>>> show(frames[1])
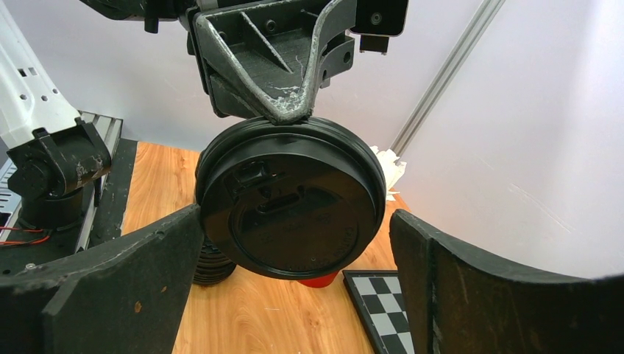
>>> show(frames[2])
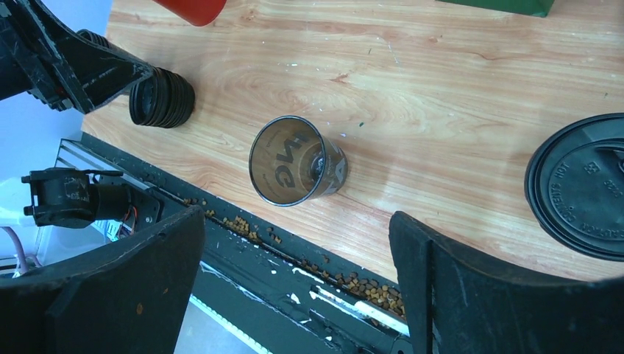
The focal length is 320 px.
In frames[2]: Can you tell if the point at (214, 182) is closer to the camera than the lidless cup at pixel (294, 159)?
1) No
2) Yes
1

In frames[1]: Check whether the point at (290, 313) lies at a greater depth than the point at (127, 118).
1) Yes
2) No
2

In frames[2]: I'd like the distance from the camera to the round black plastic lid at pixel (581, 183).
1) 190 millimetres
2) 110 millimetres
1

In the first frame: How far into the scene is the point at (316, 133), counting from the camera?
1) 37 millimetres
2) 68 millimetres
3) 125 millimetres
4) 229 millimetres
3

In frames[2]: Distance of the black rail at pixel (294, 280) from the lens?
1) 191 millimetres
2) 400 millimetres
2

